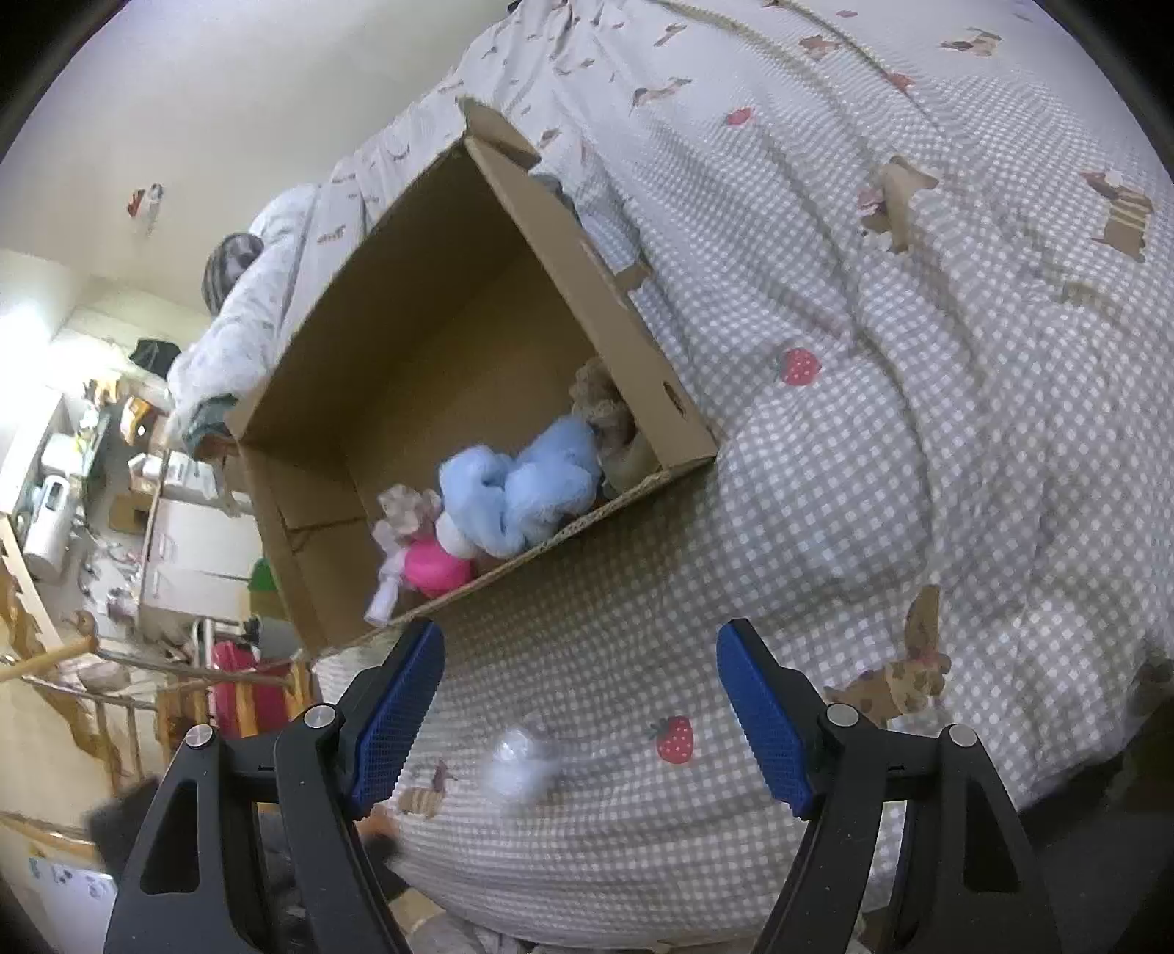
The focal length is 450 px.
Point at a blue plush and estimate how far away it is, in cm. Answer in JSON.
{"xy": [507, 505], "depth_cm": 20.0}
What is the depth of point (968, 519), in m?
0.116
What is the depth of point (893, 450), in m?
0.139
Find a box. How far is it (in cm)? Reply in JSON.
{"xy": [454, 332], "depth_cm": 28.7}
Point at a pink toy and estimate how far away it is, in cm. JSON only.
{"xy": [434, 571], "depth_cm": 27.4}
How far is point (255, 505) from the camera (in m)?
0.272
